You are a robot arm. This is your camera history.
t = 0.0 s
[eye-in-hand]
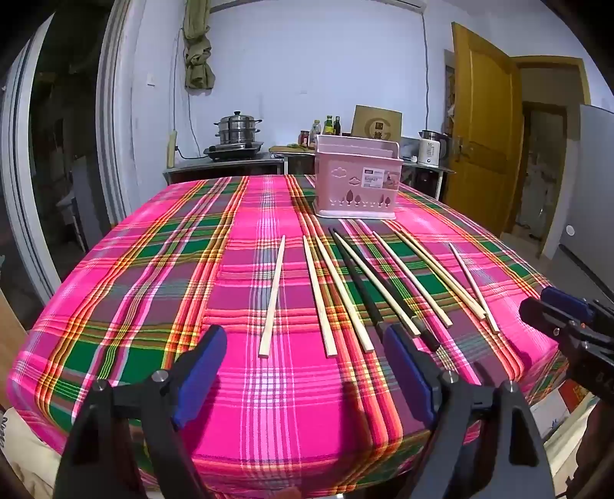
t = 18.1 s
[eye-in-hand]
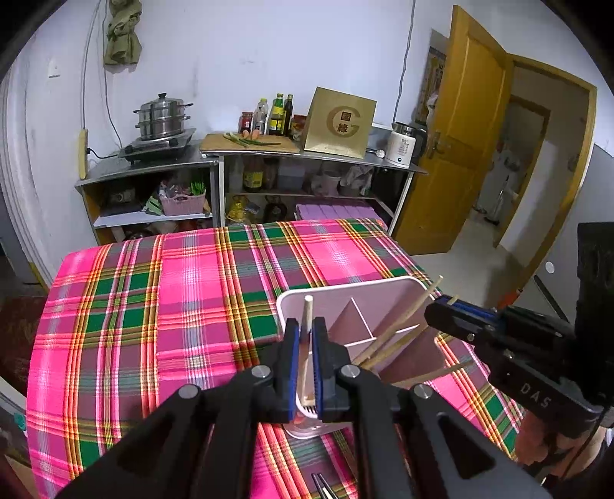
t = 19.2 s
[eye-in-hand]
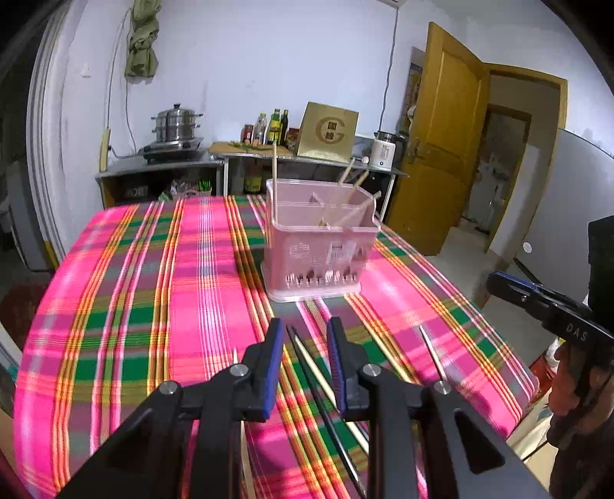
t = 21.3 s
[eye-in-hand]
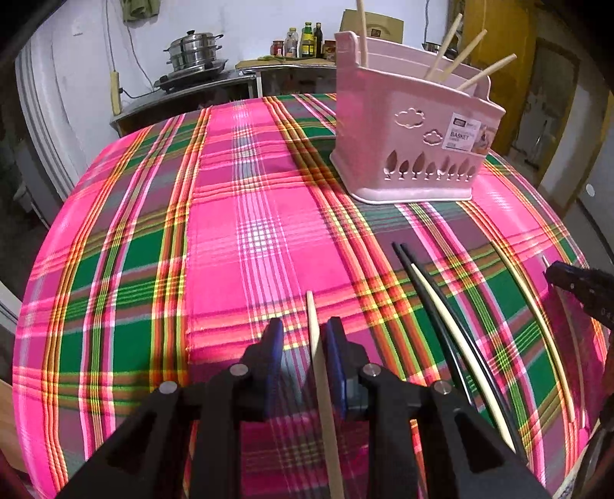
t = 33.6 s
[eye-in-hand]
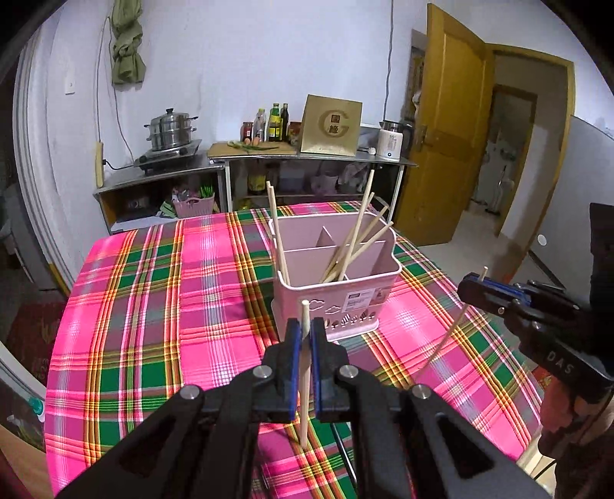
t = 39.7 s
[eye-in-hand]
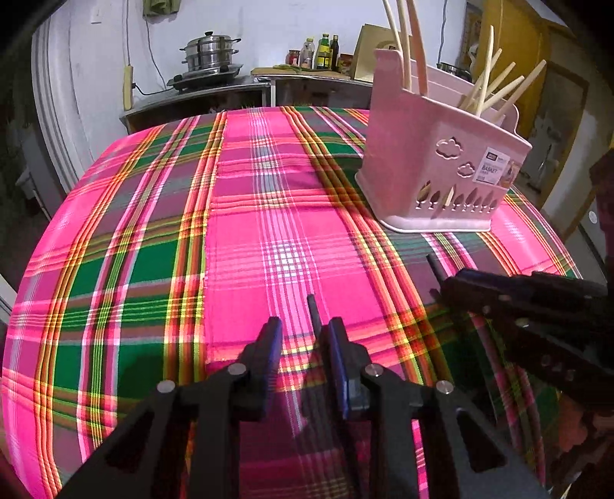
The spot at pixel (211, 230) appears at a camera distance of 17.1 centimeters.
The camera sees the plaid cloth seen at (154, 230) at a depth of 17.0 centimeters.
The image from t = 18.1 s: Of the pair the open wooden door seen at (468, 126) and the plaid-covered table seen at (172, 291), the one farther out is the open wooden door.
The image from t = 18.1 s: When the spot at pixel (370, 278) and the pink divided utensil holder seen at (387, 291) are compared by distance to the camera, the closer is the pink divided utensil holder seen at (387, 291).
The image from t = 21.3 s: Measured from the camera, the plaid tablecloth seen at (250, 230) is 17.0 centimeters away.
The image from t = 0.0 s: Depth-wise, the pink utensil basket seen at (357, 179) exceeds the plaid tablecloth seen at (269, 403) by 23.5 centimeters.
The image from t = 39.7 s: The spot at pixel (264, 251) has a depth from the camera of 16.1 centimeters.
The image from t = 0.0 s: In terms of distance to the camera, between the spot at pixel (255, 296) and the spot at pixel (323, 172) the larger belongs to the spot at pixel (323, 172).
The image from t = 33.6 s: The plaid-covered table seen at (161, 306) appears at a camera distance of 32.4 centimeters.
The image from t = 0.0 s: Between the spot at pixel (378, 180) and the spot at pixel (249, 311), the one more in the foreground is the spot at pixel (249, 311).
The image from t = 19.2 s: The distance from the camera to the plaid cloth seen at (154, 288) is 29.5 centimeters.
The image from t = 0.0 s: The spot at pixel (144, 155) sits 94.9 centimeters from the camera.
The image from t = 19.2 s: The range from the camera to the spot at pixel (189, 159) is 100.9 centimeters.
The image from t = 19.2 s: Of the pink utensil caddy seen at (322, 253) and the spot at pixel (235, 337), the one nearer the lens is the spot at pixel (235, 337).
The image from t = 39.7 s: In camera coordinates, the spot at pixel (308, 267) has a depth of 15.4 centimeters.
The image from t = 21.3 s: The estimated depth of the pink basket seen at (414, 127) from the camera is 13.7 centimeters.
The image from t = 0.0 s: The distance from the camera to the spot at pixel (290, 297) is 21.7 centimeters.
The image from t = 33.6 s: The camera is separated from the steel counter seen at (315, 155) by 109.5 centimeters.
